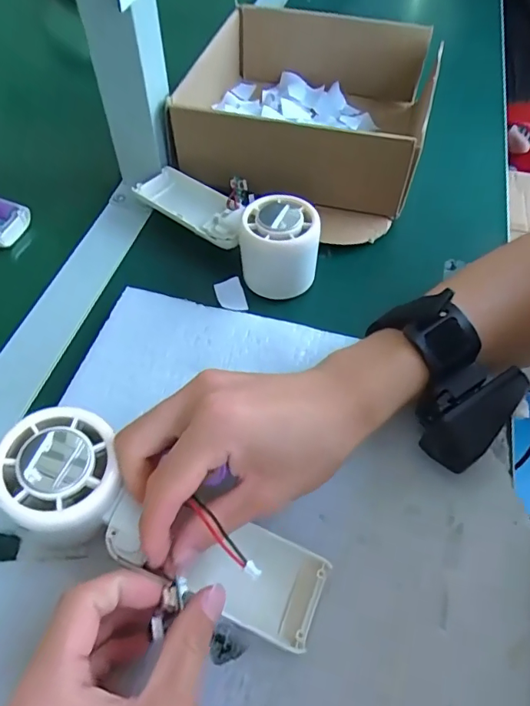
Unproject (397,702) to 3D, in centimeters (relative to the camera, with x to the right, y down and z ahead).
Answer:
(5.9, 15.7, 21.5)

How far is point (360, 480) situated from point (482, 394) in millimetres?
83

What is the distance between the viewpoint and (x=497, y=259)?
30.6cm

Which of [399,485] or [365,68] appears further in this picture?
[365,68]

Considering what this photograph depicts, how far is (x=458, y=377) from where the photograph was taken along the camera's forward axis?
0.892ft

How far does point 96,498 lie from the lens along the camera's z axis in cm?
21.5

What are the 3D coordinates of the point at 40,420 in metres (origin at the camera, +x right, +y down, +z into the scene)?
(-0.107, 0.032, 0.228)

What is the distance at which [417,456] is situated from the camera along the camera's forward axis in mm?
278

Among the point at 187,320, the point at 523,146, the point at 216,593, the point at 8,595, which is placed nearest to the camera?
the point at 216,593

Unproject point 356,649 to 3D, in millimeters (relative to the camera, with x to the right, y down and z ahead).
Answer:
(44, 141, 228)

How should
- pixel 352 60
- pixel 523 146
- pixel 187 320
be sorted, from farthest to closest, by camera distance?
pixel 523 146, pixel 352 60, pixel 187 320

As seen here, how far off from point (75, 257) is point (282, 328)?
0.192m

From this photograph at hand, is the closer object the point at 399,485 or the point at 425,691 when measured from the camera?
the point at 425,691

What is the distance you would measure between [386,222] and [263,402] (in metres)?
0.255

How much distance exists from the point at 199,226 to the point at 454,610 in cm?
29.8

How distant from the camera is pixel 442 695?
0.216 metres

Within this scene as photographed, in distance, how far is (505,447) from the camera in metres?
0.289

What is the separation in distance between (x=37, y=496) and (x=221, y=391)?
93 millimetres

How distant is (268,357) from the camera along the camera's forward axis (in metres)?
0.314

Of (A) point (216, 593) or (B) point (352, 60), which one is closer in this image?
(A) point (216, 593)

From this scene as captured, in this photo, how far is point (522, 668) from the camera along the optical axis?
0.730ft

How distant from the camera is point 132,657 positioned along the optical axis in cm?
21.9

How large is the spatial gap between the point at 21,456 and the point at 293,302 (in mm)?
213
